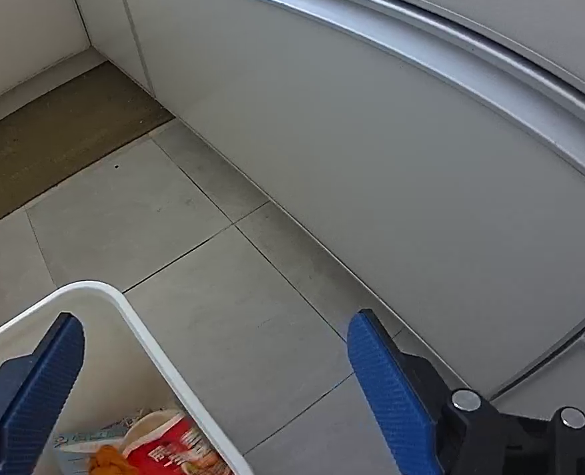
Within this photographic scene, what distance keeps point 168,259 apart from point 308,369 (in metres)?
0.270

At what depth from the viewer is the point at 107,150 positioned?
29.99 inches

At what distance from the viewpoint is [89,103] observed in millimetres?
870

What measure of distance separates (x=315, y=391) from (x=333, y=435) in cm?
6.3

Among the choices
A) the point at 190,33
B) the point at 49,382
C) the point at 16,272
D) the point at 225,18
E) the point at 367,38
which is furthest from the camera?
the point at 16,272

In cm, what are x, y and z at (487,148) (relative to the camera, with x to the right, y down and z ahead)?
(12.5, -5.3, 23.5)

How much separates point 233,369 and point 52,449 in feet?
0.813

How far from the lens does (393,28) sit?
23.9 centimetres

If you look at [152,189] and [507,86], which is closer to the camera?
[507,86]

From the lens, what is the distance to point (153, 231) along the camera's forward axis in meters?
0.642

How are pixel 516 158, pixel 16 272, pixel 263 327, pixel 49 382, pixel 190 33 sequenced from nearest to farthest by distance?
pixel 49 382, pixel 516 158, pixel 190 33, pixel 263 327, pixel 16 272

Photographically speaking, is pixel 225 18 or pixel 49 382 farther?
pixel 225 18

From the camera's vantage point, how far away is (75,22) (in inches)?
32.38

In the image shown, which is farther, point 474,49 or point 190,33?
point 190,33

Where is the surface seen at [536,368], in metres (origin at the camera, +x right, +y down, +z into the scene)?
(0.212, 0.111, 0.293)

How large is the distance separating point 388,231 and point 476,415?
0.314 metres

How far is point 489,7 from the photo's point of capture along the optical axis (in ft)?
0.577

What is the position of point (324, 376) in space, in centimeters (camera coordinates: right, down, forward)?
(4.5, 17.6, 50.3)

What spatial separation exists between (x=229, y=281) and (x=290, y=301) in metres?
0.094

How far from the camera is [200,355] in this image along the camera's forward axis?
51.9 cm

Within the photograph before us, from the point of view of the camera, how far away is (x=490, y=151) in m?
0.234

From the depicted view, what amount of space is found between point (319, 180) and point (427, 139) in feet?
0.553

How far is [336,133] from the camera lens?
1.169ft
